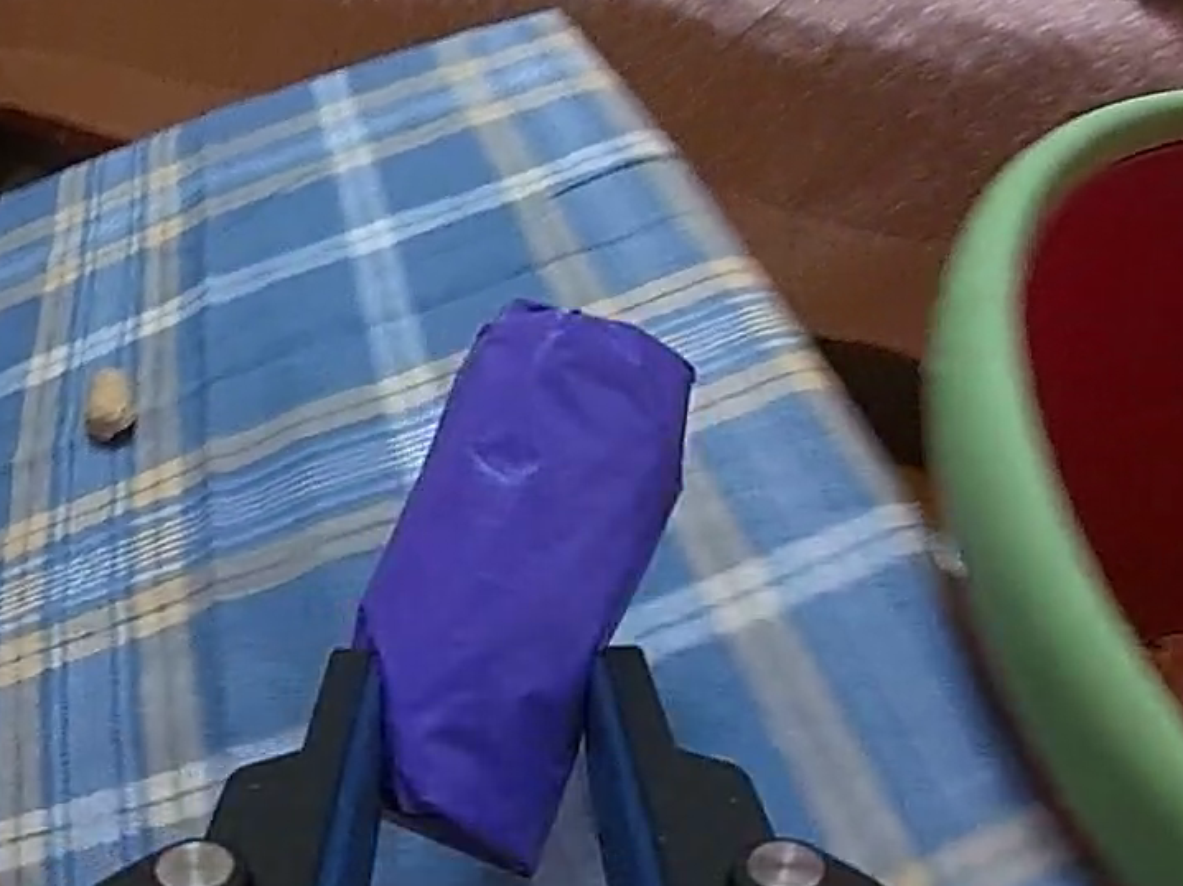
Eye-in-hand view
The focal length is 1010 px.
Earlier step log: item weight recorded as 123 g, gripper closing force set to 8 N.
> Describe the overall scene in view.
A gripper with two dark jaws holds an oblong purple object above a surface covered with a blue plaid cloth. A small tan lump lies on the cloth to the left, and part of a round green-rimmed item with a red interior shows on the right. Brown surfaces are visible in the background.
> Judging by the image, how wide do you think the purple wrapper near <526, 567> is?
Somewhere near 3.1 cm.
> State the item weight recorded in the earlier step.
123 g
> Quick one: depth of the purple wrapper near <526, 567>?
12.1 cm, roughly.
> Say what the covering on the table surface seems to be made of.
Woven fabric
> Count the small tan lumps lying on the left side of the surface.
There is one small tan lump.
